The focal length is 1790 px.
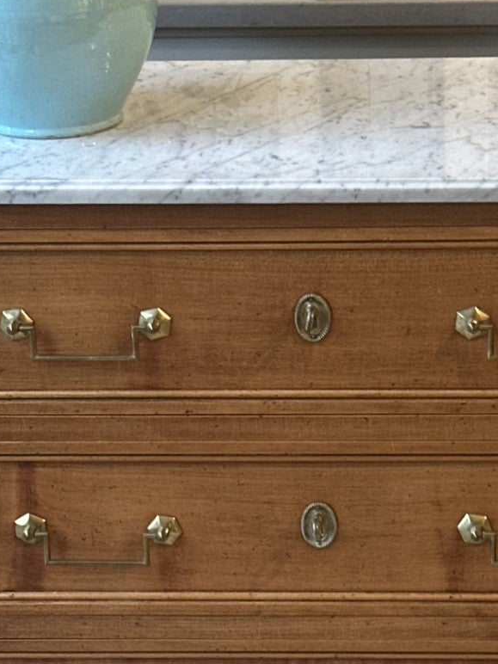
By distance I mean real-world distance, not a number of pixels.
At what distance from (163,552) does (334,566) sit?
0.17 meters

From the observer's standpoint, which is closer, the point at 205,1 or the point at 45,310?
the point at 45,310

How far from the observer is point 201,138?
1767 mm

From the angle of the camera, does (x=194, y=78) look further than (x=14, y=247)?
Yes

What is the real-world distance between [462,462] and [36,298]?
437 mm

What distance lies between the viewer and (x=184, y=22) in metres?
2.21

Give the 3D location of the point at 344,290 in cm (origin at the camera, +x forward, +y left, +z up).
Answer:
(167, -9, 4)

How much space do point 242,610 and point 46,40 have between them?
591mm

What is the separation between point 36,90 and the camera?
175 centimetres

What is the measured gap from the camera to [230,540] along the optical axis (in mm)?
1763

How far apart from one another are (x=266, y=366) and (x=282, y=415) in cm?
5

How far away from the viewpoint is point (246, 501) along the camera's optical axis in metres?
1.75

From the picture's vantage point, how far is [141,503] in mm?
1760

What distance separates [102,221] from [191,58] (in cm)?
64

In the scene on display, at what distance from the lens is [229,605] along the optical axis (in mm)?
1781

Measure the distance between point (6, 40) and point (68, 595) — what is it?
0.55 m

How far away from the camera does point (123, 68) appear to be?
1.78m

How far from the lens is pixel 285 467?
1.74 m

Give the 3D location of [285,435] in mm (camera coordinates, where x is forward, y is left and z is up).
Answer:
(1722, -36, -100)

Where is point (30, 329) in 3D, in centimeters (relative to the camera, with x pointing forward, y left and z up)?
(170, 21, 0)

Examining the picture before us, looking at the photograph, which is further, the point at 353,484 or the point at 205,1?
the point at 205,1
